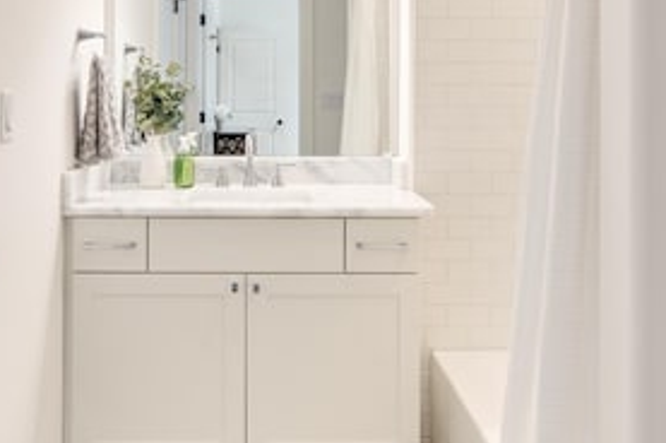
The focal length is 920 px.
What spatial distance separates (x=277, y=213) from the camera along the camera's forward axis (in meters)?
2.77

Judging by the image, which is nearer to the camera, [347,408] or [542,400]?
[542,400]

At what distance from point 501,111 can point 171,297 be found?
1296 mm

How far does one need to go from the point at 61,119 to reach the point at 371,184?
125 centimetres

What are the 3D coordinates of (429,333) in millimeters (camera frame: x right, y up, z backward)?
(327, -378, -3281)

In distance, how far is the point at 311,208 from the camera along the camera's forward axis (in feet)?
9.13

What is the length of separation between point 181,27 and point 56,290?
1.15 metres

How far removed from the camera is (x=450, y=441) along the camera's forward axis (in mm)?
2943

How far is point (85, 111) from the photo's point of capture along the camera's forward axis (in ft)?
9.12

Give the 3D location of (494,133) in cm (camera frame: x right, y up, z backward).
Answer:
(56, 31, -322)

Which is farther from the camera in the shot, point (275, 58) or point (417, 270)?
point (275, 58)

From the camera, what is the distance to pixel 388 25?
3372 mm

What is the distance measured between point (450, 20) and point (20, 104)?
160 cm

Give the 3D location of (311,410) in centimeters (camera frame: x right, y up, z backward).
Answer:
(-7, -56, -285)

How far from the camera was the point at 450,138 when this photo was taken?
321 centimetres

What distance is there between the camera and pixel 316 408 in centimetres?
285

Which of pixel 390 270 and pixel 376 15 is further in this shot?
pixel 376 15

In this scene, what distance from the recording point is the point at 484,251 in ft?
10.7

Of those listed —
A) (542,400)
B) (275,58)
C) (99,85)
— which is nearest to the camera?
(542,400)

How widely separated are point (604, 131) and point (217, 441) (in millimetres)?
1901

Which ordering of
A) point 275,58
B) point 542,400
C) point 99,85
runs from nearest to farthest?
1. point 542,400
2. point 99,85
3. point 275,58

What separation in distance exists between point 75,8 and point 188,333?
1044 mm

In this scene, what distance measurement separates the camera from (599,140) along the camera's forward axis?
4.41ft
